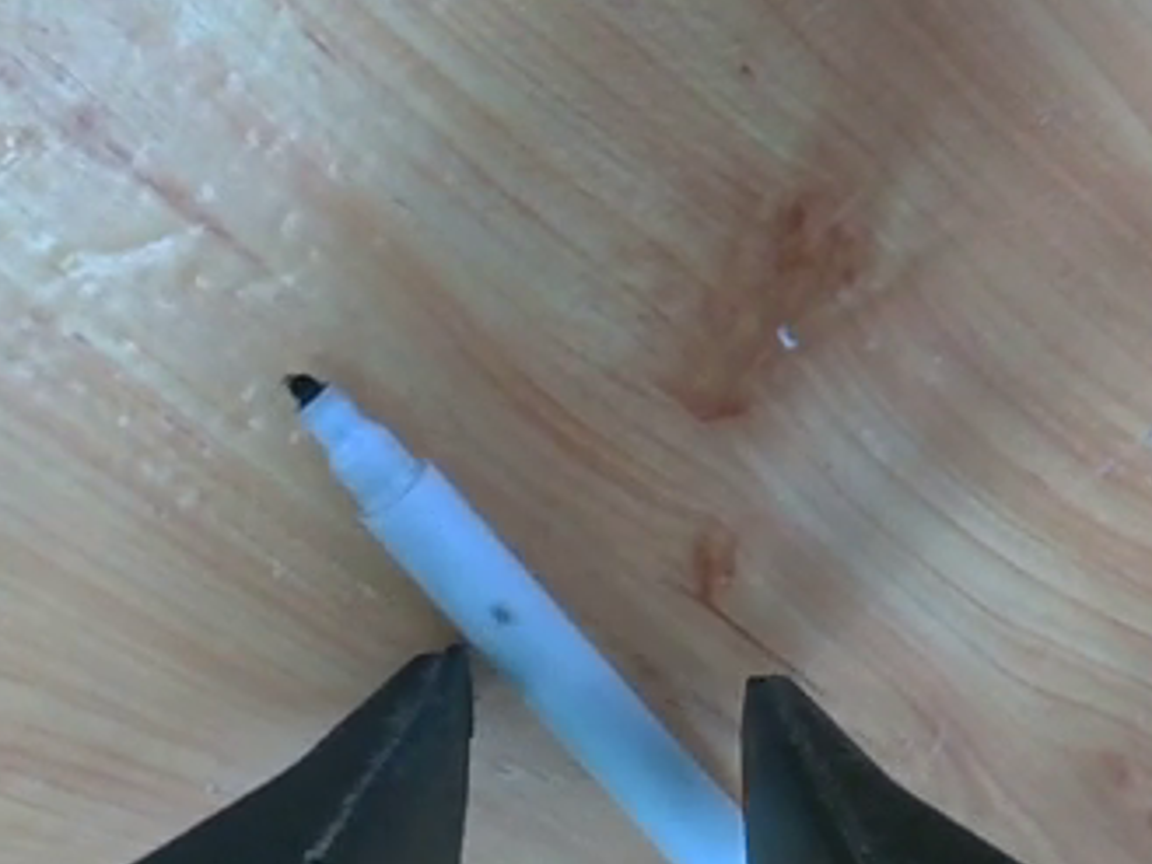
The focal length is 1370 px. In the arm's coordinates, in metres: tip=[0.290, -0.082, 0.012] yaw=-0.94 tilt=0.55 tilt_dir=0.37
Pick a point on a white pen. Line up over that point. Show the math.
White pen: pixel (421, 515)
Going straight down, the gripper lands at: (594, 690)
Offset right in the picture ≈ -0.018 m
Offset up in the picture ≈ 0.021 m
Picture right, in the arm's axes = (cos(yaw), sin(yaw)) = (cos(-0.94), sin(-0.94)) = (0.590, -0.808)
Picture up, in the arm's axes = (-sin(yaw), cos(yaw)) = (0.808, 0.590)
Move = offset right · picture right + offset up · picture up = -0.018 · (0.590, -0.808) + 0.021 · (0.808, 0.590) = (0.006, 0.027) m
New position = tip + move = (0.290, -0.082) + (0.006, 0.027) = (0.296, -0.055) m
Length of the move = √(0.006² + 0.027²) = 0.028 m
Already lined up (within 0.02 m)? 0.028 ≥ 0.02, so no
